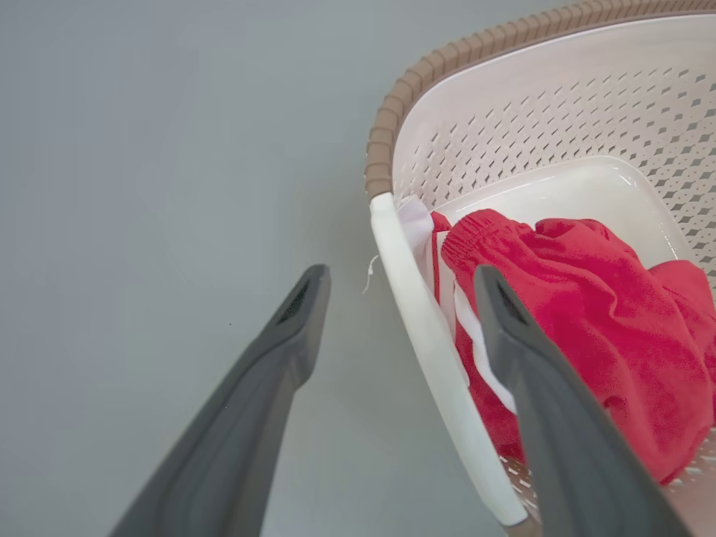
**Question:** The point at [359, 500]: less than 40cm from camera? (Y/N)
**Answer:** Y.

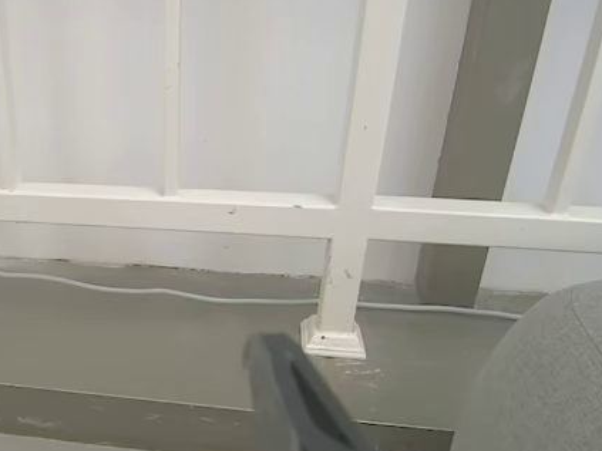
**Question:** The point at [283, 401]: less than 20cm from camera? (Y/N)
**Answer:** Y.

